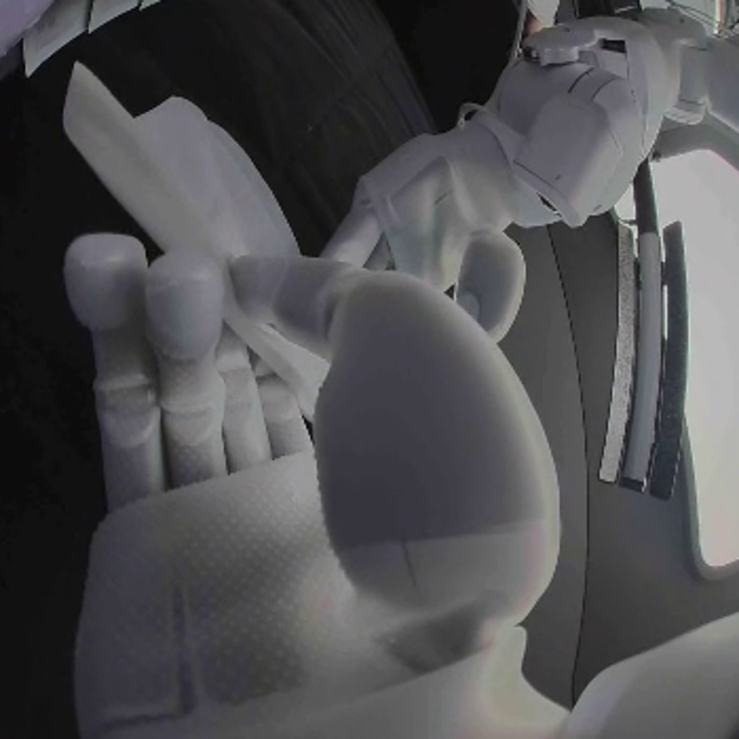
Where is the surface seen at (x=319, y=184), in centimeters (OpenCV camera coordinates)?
(-15.3, -48.6, 84.0)

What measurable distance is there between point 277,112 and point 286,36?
0.329 m

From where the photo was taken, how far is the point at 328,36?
0.908 m

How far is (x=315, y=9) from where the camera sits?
2.737 feet

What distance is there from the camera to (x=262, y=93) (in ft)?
2.050

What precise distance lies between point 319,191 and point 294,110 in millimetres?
238

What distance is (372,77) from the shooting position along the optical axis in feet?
4.072

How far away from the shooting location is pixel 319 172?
33.10 inches

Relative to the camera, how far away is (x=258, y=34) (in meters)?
0.592

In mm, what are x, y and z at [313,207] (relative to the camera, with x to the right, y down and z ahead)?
(-168, -405, 815)

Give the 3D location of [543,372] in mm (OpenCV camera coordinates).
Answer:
(1065, 40, 1590)

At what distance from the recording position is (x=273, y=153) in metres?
0.669

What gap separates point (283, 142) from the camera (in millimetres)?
701

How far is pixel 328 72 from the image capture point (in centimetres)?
89.8
